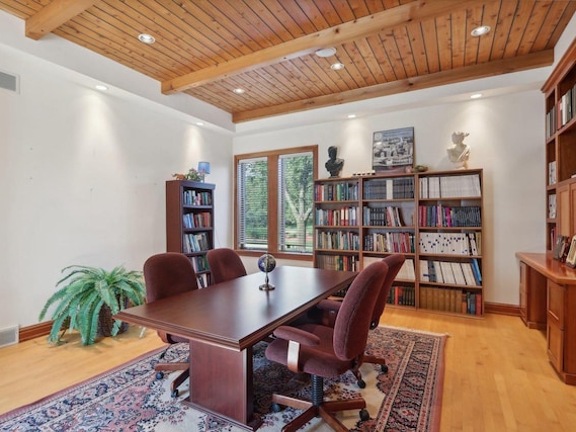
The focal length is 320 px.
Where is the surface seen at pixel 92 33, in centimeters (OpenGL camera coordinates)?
(-191, 178, -301)

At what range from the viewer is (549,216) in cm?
374

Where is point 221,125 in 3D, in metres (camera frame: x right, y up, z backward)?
(-1.13, 1.52, -5.28)

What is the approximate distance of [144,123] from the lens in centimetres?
426

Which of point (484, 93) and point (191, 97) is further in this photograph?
point (191, 97)

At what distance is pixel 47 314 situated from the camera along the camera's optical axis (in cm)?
323

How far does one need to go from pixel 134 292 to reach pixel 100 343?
55cm

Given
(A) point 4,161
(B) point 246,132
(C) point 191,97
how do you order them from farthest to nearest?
(B) point 246,132 > (C) point 191,97 > (A) point 4,161

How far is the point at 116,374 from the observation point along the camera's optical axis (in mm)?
2391

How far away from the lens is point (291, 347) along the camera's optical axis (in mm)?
1675

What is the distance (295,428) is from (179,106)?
4.18 metres

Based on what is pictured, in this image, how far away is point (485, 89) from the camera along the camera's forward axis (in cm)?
385

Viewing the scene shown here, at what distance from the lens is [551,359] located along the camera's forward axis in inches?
104

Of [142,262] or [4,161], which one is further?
[142,262]

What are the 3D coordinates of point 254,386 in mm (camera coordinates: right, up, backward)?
(-243, -1230, -2264)

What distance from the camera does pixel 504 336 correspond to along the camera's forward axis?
331 centimetres

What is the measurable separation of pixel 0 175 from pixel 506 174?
218 inches

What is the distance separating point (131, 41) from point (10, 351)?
3.18 meters

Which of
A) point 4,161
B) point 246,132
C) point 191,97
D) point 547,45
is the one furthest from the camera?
point 246,132

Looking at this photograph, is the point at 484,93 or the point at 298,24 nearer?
the point at 298,24

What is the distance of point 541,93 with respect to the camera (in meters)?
3.88

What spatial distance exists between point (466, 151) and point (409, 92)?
1.06 meters

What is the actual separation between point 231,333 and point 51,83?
11.2 ft
